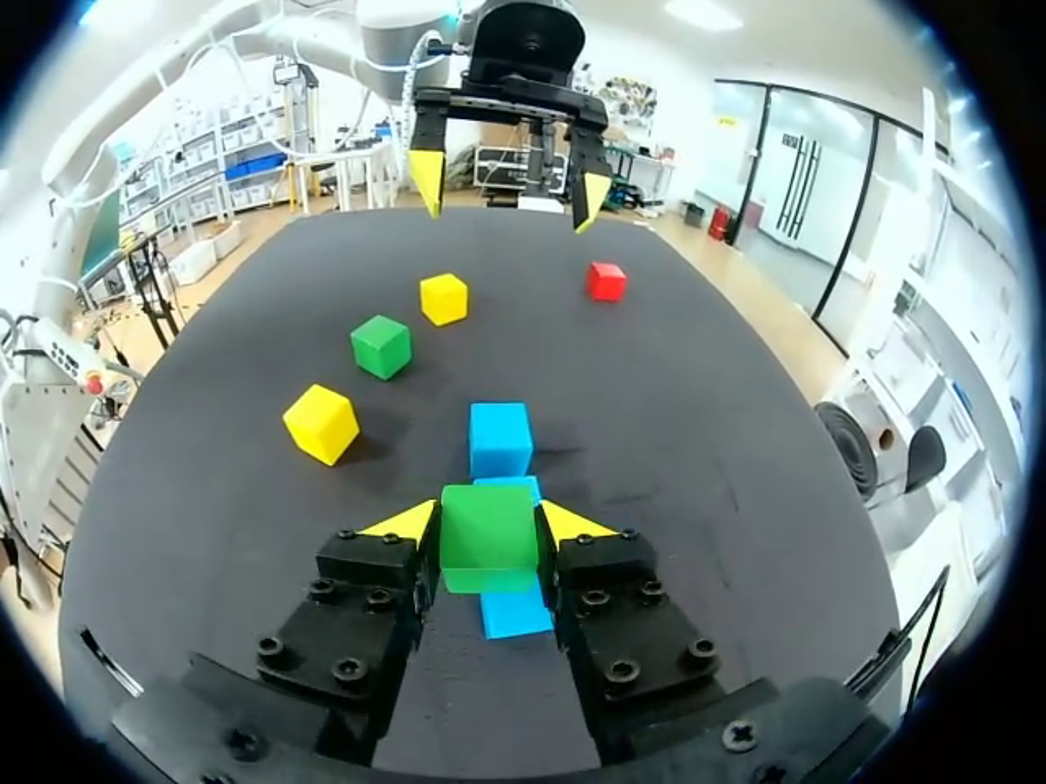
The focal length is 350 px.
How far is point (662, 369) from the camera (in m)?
0.271
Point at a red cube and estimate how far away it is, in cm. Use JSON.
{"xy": [608, 281], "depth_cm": 33.0}
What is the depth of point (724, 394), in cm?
25.4
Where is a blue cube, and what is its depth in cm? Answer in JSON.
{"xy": [499, 428], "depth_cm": 17.7}
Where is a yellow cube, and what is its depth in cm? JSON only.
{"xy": [321, 423], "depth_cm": 16.6}
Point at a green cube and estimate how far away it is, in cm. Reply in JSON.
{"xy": [487, 530], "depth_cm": 9.6}
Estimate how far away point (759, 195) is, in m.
2.854
